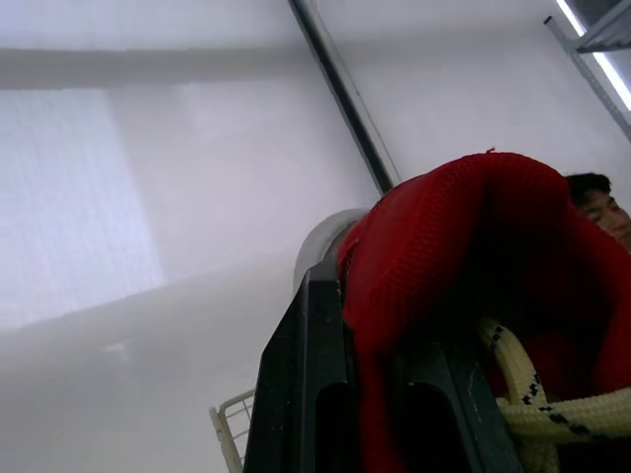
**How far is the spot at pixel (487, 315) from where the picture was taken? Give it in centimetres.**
Approx. 7.5 cm

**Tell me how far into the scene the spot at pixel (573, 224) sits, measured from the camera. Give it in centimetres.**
Approx. 6.7 cm

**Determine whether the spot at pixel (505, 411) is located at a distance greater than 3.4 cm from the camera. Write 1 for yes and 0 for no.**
1

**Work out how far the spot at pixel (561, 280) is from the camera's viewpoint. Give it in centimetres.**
Approx. 7.1 cm

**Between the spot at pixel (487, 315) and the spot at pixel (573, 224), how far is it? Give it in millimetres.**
Approx. 23 mm

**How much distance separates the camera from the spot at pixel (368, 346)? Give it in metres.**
Approx. 0.062 m

